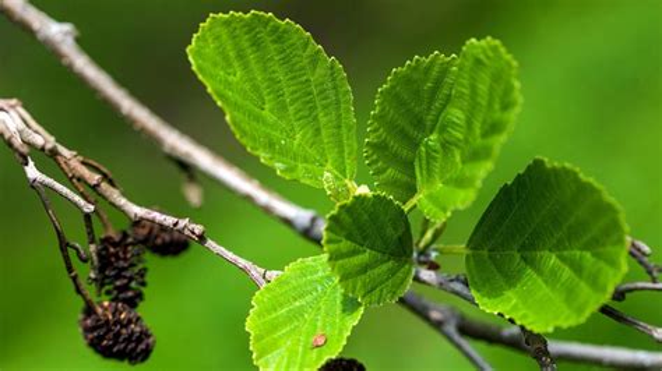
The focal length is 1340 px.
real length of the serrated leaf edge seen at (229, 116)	3.7 cm
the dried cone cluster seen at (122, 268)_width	0.9 cm
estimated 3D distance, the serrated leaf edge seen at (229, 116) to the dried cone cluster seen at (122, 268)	6.1 cm
